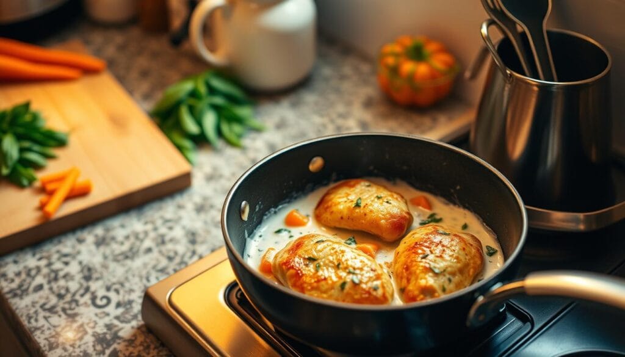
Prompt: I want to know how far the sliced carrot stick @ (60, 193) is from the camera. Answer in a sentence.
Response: The picture puts the sliced carrot stick @ (60, 193) at a depth of 107.3 cm.

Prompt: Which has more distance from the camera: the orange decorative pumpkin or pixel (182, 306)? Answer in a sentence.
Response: Given pixel (182, 306) and the orange decorative pumpkin, the farther one from the lens is the orange decorative pumpkin.

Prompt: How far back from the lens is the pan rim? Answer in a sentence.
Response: The distance between the camera and the pan rim comes out to 75.4 cm.

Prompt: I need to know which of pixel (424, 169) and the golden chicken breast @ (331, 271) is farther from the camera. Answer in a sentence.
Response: Measured from the camera, the farther of pixel (424, 169) and the golden chicken breast @ (331, 271) is pixel (424, 169).

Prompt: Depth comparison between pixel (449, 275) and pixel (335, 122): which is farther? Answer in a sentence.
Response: Of pixel (449, 275) and pixel (335, 122), the more distant from the viewpoint is pixel (335, 122).

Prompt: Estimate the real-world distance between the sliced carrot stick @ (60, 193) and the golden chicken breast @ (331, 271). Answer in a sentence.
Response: The Euclidean distance from the sliced carrot stick @ (60, 193) to the golden chicken breast @ (331, 271) measures 38.3 cm.

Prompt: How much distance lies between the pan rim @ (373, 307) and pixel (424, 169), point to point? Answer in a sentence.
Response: Taking depth into account, the pan rim @ (373, 307) and pixel (424, 169) are 22.4 cm apart.

